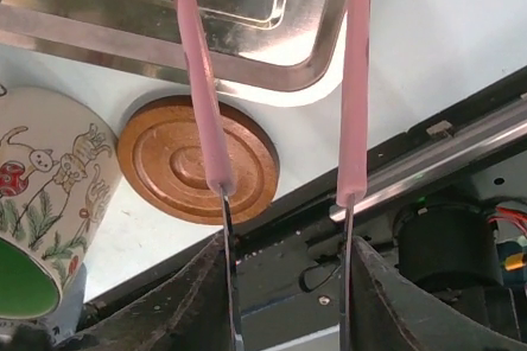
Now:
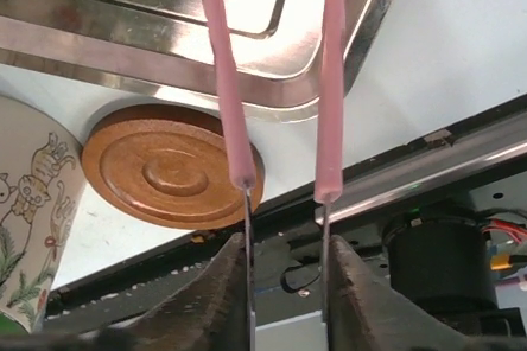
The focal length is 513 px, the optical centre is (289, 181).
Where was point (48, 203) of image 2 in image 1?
[84, 180]
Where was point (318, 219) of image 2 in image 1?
[333, 216]
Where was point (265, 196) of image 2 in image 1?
[279, 192]
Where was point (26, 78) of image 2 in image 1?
[73, 73]
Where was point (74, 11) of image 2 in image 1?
[113, 8]
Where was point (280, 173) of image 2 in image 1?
[294, 166]
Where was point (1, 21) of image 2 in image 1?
[55, 20]
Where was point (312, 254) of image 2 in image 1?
[328, 252]
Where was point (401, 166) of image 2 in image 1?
[407, 158]
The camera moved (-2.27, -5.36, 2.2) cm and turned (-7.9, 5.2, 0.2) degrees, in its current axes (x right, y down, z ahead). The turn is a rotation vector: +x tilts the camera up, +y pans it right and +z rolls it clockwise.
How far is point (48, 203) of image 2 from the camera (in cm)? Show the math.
Same point in image 1: (84, 180)
Lens distortion: small
Without the rotation = (84, 180) rotated by (7.9, -5.2, -0.2) degrees = (25, 108)
Shift in y = 108 - 203 = -95 px
Pixels from centre = 108 - 181 = -73 px
Depth = (focal length * move down - pixels from centre * move ahead) / shift = (513 * (-5.36) - (-73) * 2.2) / (-95) = (-2749.68 - (-160.6)) / (-95) = -2589.08 / (-95) = 27.3 cm
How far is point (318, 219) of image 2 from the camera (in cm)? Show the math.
Same point in image 1: (333, 216)
Lens distortion: small
Without the rotation = (333, 216) rotated by (7.9, -5.2, -0.2) degrees = (286, 145)
Shift in y = 145 - 219 = -74 px
Pixels from centre = 145 - 181 = -36 px
Depth = (focal length * move down - pixels from centre * move ahead) / shift = (513 * (-5.36) - (-36) * 2.2) / (-74) = (-2749.68 - (-79.2)) / (-74) = -2670.48 / (-74) = 36.1 cm
